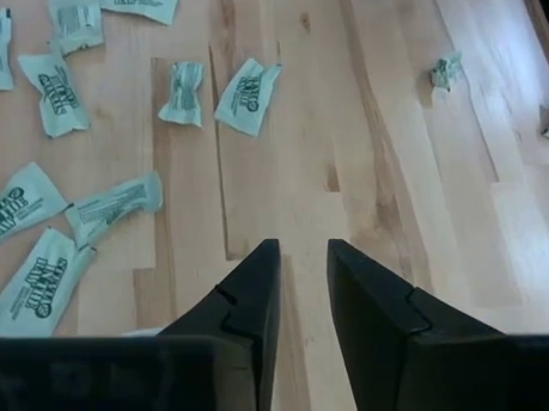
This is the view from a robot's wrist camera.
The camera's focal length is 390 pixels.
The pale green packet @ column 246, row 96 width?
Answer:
About 0.034 meters
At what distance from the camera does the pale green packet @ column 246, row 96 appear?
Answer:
About 0.287 meters
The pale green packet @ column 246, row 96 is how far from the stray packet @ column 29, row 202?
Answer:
About 0.159 meters
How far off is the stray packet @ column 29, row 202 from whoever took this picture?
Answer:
About 0.232 meters
